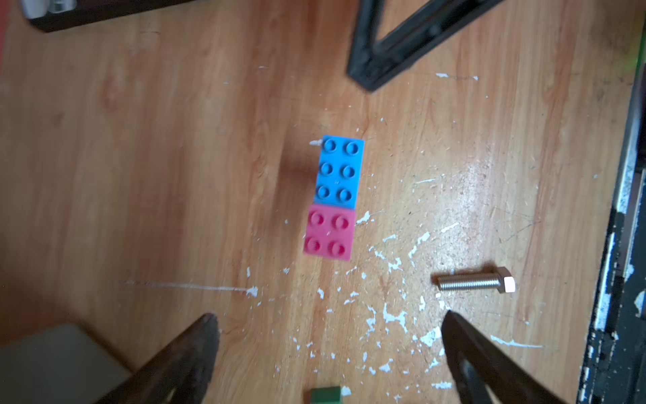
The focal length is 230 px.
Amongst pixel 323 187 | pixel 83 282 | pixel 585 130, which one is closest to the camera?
pixel 323 187

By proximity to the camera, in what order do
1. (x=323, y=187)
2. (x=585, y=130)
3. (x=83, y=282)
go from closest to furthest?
1. (x=323, y=187)
2. (x=585, y=130)
3. (x=83, y=282)

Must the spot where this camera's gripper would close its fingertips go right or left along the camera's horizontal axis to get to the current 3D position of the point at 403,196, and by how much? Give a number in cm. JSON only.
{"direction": "right", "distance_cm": 8.1}

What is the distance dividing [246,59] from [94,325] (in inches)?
13.52

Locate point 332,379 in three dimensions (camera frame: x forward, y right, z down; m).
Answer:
(0.245, 0.006, 0.187)

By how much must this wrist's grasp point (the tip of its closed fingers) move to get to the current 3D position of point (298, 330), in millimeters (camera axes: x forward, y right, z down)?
(154, -32, 88)

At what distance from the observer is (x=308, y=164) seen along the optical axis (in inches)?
9.82

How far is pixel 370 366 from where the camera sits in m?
0.242

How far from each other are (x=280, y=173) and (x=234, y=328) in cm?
17.2

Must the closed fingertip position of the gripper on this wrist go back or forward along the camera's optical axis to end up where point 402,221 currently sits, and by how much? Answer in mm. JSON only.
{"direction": "forward", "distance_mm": 145}

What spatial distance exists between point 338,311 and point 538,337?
203 millimetres

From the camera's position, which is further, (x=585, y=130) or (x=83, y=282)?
(x=83, y=282)

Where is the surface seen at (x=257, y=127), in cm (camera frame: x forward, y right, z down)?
(25.4, -7.8, -7.1)

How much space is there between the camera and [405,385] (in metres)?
0.239

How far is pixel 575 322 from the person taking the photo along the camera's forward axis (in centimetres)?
22.6

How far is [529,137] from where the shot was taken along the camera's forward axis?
231 mm

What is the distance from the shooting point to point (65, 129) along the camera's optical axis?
0.275m

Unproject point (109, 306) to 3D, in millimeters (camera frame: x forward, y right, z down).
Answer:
(268, -258, 123)

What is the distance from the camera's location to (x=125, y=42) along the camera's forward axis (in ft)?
0.880

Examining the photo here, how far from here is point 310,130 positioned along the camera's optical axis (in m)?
0.249

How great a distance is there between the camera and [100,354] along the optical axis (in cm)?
24.8

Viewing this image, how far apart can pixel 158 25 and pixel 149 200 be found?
0.192 m

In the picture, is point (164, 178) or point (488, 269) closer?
point (488, 269)

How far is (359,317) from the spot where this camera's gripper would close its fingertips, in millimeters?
169

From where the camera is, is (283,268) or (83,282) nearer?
(283,268)

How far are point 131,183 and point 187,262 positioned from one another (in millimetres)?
111

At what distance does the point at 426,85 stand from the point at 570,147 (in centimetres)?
15.5
